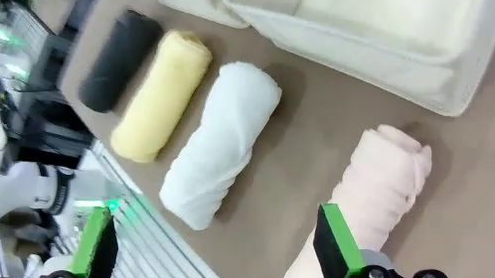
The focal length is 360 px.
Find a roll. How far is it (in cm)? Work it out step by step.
Position in the image: (136, 32)
Edge pixels: (100, 52), (136, 72)
Size in pixels = √((136 − 100)² + (72 − 52)²) = 41 px
True size ≈ 7.8 cm
Depth = focal length × true size ÷ size in pixels = 360 × 7.8 ÷ 41 = 68.5 cm
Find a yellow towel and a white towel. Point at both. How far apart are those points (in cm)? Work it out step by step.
Yellow towel: at (156, 108), depth ≈ 53.6 cm
White towel: at (243, 100), depth ≈ 41.5 cm
Gap across the image ≈ 12.1 cm
Depth gap = 53.6 − 41.5 = 12.1 cm
Straight-line distance = √(gap across the image² + depth gap²) = √(12.1² + 12.1²) = 17.1 cm
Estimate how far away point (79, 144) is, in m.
2.072
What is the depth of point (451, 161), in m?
0.313
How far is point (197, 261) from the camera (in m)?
0.679
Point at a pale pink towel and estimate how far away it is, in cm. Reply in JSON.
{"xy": [388, 170], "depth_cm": 29.7}
